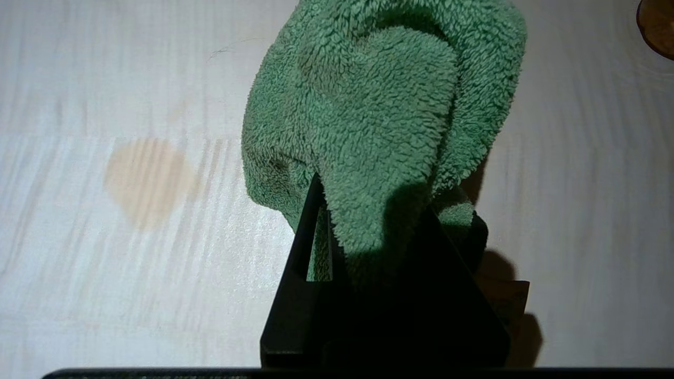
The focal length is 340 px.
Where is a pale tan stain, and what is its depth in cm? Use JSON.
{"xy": [147, 179], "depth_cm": 24.6}
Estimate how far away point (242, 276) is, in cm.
22.5
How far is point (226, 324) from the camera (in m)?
0.220
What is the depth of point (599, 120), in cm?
21.7
